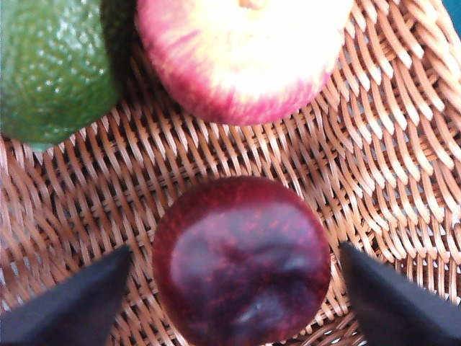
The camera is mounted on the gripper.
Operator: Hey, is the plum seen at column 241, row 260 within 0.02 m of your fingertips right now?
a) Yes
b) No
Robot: b
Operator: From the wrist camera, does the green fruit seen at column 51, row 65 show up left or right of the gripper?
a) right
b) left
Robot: b
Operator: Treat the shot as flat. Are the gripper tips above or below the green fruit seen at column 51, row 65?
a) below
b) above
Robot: a
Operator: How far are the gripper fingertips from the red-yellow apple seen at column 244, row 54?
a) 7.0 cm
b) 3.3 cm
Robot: a
